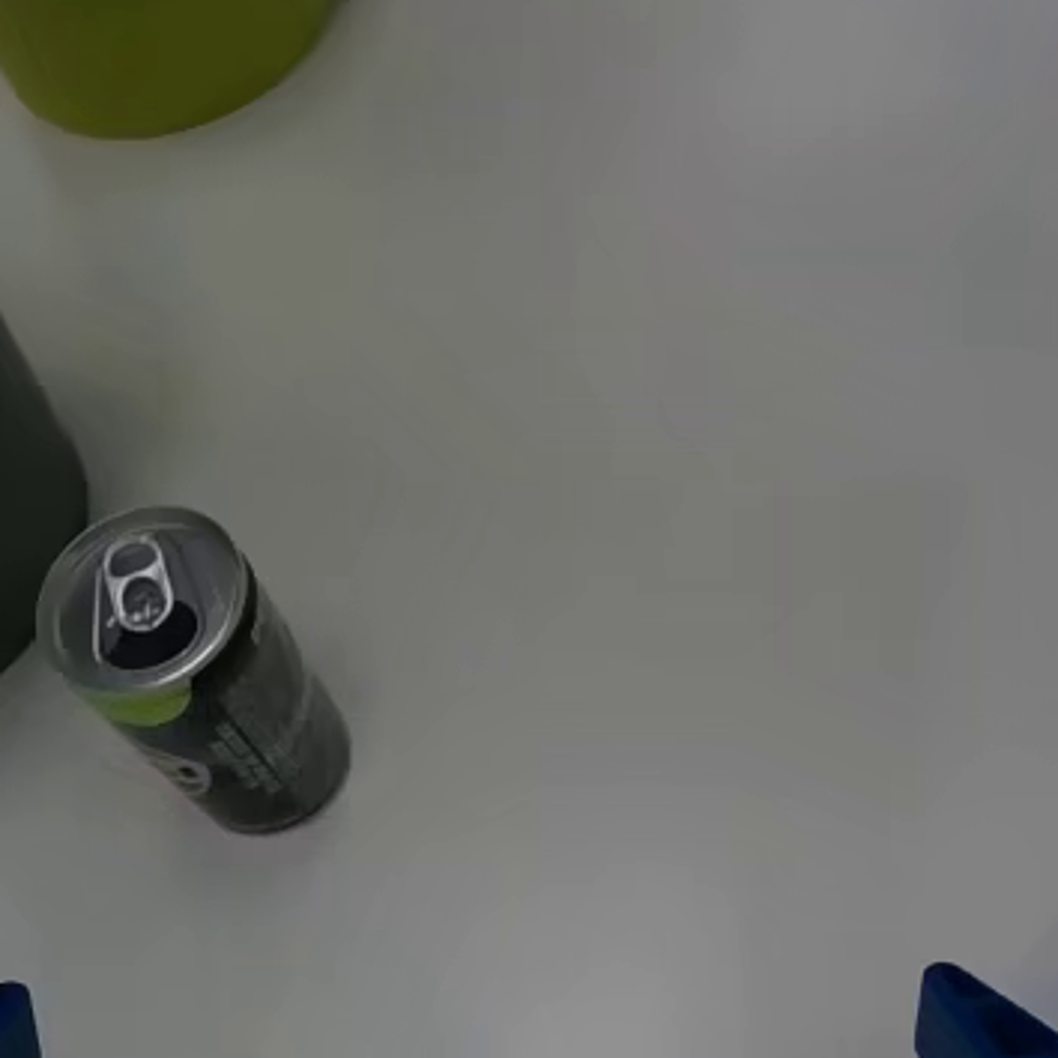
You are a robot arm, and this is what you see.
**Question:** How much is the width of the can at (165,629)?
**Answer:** Approximately 5 cm.

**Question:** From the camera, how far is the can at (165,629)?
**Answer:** I'd say 28 cm.

